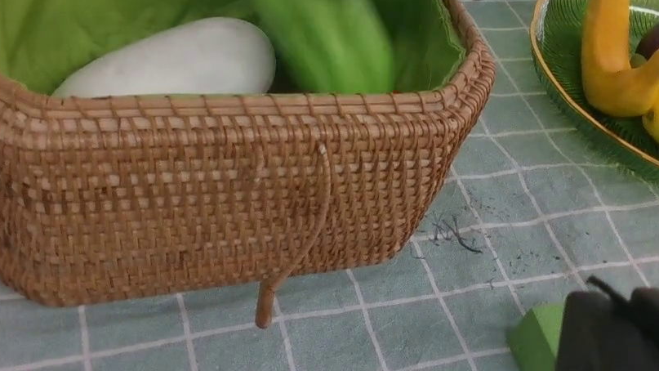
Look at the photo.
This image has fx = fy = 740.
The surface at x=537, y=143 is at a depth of 54 centimeters.
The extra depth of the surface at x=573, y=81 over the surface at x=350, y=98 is 27 centimeters.
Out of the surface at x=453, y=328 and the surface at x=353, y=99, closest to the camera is the surface at x=353, y=99.
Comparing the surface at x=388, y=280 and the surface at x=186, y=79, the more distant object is the surface at x=388, y=280.
